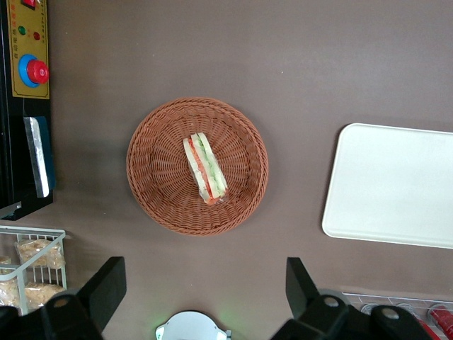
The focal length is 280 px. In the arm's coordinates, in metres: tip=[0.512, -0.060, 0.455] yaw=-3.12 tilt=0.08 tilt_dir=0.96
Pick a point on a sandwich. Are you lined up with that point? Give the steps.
Sandwich: at (205, 168)
Going straight down, the gripper lands at: (230, 151)
Offset right in the image ≈ -0.045 m
Offset up in the image ≈ -0.022 m
Image right, in the arm's axes = (cos(yaw), sin(yaw)) = (cos(-3.12), sin(-3.12)) = (-1.000, -0.022)
Image up, in the arm's axes = (-sin(yaw), cos(yaw)) = (0.022, -1.000)
Move = offset right × image right + offset up × image up = -0.045 × (-1.000, -0.022) + (-0.022) × (0.022, -1.000) = (0.045, 0.023) m
Target = tip + move = (0.512, -0.060) + (0.045, 0.023) = (0.557, -0.037) m
Length of the move = √(0.045² + 0.023²) = 0.051 m
Lined up (within 0.02 m)? 0.051 ≥ 0.02, so no
